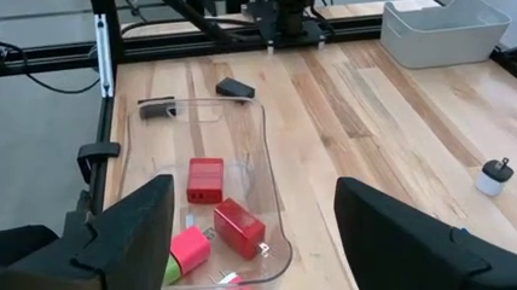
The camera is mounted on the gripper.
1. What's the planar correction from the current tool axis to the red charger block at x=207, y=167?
1.0 inches left and 7.0 inches down.
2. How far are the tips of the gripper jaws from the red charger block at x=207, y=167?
16.3 inches.
